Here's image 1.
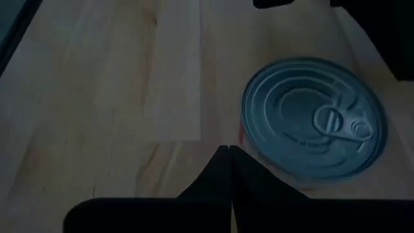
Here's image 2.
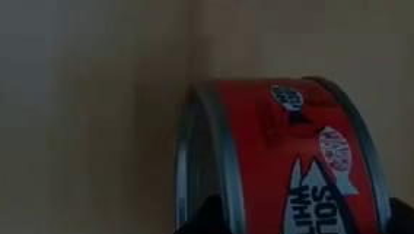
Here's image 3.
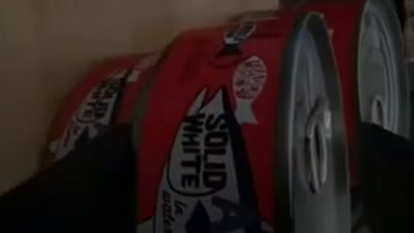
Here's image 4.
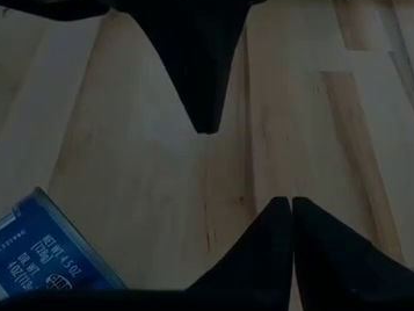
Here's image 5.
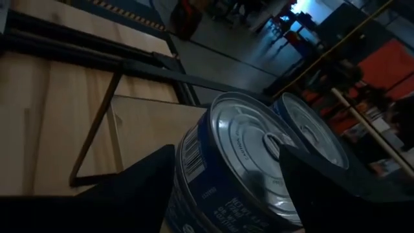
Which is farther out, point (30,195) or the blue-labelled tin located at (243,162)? point (30,195)
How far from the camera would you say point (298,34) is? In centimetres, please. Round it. 295 cm
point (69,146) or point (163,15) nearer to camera point (69,146)
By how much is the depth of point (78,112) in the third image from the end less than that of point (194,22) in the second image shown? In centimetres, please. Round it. 3 cm
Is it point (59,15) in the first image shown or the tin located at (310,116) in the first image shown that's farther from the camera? point (59,15) in the first image shown
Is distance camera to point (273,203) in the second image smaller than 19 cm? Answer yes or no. yes
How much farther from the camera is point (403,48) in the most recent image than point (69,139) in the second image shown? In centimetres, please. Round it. 198 cm
